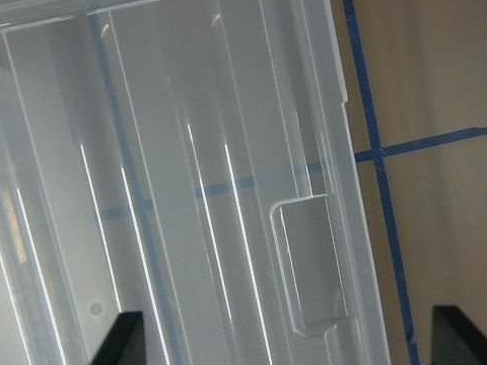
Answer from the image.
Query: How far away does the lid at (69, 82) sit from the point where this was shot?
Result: 40.2 centimetres
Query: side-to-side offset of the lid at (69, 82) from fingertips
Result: 16.8 centimetres left
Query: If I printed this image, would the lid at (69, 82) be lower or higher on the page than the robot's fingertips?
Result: higher
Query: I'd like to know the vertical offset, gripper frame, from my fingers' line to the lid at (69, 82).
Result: 9.2 centimetres up
